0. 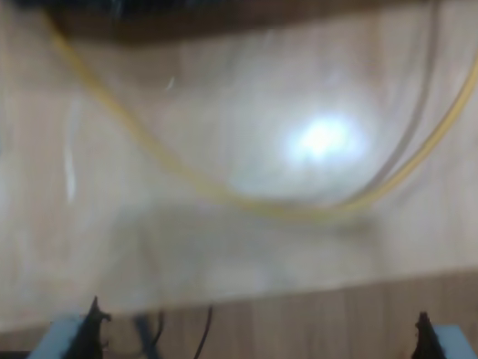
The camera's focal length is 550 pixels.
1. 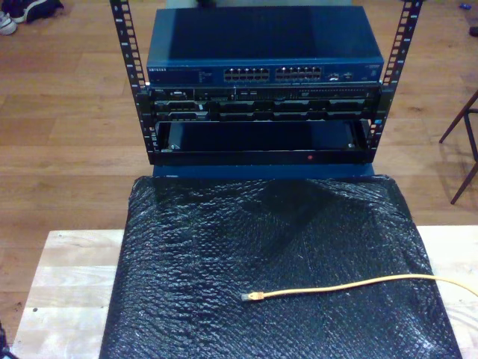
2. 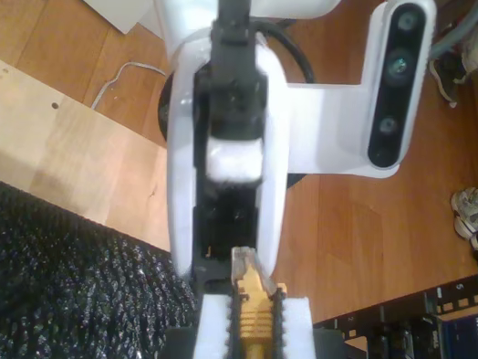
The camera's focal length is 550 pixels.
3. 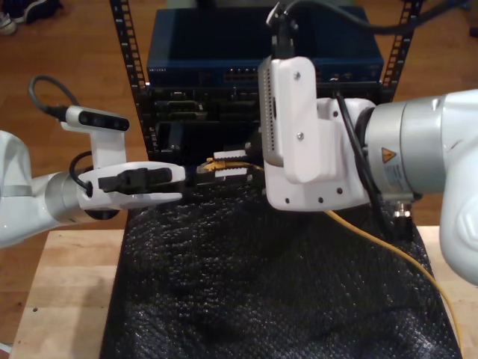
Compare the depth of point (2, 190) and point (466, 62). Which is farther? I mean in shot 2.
Point (466, 62).
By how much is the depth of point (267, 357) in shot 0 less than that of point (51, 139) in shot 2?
22.1 centimetres.
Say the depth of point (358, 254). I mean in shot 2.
Around 247.2 centimetres.
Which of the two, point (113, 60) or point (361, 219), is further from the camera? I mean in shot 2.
Point (361, 219).
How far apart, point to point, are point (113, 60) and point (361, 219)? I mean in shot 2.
Around 132.8 centimetres.
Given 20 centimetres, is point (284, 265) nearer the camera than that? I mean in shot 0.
Nope.
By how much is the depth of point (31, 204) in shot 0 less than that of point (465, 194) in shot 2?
292.9 centimetres.
